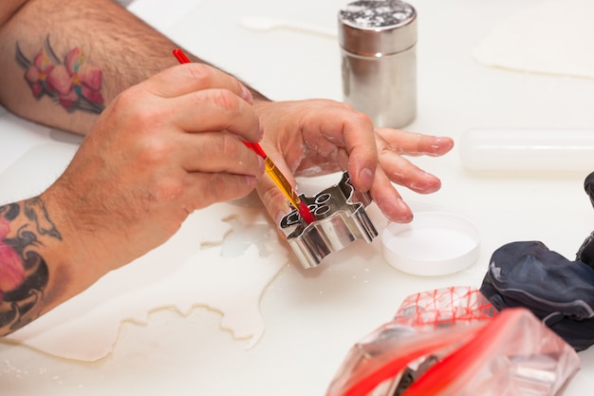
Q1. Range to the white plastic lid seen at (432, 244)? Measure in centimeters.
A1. Roughly 94.6 cm

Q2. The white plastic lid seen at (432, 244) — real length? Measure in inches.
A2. Roughly 2.8 in

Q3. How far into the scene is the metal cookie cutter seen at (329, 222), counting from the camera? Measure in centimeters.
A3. Roughly 89.2 cm

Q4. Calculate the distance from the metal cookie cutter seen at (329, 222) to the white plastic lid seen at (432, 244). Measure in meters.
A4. Roughly 0.097 m

